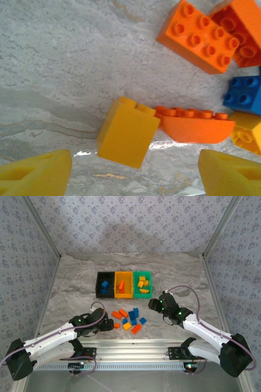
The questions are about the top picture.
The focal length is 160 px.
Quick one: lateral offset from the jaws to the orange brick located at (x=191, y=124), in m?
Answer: Right: 0.043 meters
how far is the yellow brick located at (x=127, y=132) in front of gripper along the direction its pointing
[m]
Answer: About 0.019 meters
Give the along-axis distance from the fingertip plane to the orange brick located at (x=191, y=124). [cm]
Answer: About 3.1 centimeters
